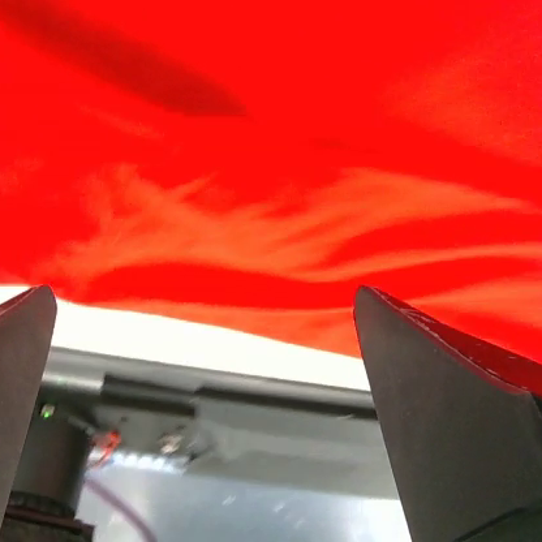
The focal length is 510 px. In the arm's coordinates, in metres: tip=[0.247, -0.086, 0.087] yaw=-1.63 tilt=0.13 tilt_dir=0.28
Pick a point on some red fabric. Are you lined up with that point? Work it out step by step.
Red fabric: at (237, 121)
Where the gripper would land: (210, 158)
Error right in the picture ≈ 0.010 m
Error up in the picture ≈ 0.017 m
Picture right, in the arm's axes = (cos(yaw), sin(yaw)) = (cos(-1.63), sin(-1.63)) = (-0.059, -0.998)
Picture up, in the arm's axes = (-sin(yaw), cos(yaw)) = (0.998, -0.059)
Move = error right × picture right + error up × picture up = 0.010 × (-0.059, -0.998) + 0.017 × (0.998, -0.059) = (0.016, -0.011) m
New position = tip + move = (0.247, -0.086) + (0.016, -0.011) = (0.263, -0.097) m
Distance to move = √(0.016² + (-0.011)²) = 0.019 m
Lined up (within 0.02 m)? 0.019 < 0.02, so yes
